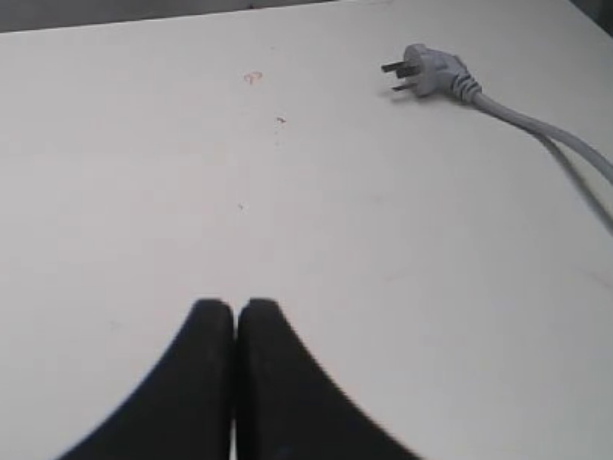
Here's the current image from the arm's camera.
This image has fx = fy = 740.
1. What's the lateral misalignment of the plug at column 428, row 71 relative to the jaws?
14.1 cm to the right.
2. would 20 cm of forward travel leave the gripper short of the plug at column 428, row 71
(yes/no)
Yes.
